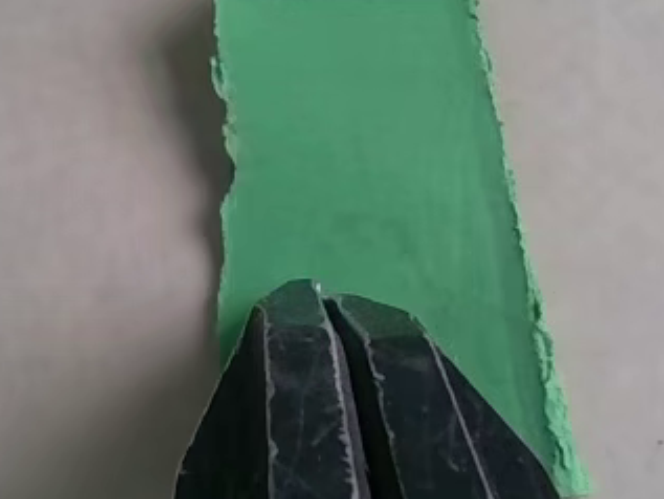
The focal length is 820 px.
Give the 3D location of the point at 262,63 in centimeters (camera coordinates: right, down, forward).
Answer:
(-1.0, -2.7, 11.9)

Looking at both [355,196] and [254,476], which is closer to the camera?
[254,476]

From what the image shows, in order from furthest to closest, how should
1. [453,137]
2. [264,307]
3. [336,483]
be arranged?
[453,137] → [264,307] → [336,483]

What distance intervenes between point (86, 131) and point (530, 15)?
0.240 ft

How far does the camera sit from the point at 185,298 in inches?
4.32

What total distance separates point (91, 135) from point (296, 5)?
0.121ft

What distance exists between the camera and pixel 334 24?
0.402 ft

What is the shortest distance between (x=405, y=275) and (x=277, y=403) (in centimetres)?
4.4

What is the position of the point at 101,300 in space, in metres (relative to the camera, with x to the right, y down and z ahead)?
(-0.031, 0.007, 0.108)

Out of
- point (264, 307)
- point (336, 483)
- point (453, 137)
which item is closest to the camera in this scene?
point (336, 483)

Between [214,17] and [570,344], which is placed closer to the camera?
[570,344]

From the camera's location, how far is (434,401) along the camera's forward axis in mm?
71

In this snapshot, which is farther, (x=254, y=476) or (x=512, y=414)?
(x=512, y=414)

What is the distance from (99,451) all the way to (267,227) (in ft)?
0.117

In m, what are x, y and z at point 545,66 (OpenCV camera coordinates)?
(0.033, -0.029, 0.129)

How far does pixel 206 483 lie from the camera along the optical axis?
66mm

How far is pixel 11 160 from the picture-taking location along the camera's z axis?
0.117 m

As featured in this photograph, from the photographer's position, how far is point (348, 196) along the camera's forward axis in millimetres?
112

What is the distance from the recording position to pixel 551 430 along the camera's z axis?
0.337ft

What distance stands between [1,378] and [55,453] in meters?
0.013

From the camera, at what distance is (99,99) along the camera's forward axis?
12.3cm

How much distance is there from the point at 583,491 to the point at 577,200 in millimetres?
40

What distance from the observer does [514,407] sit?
0.104 metres
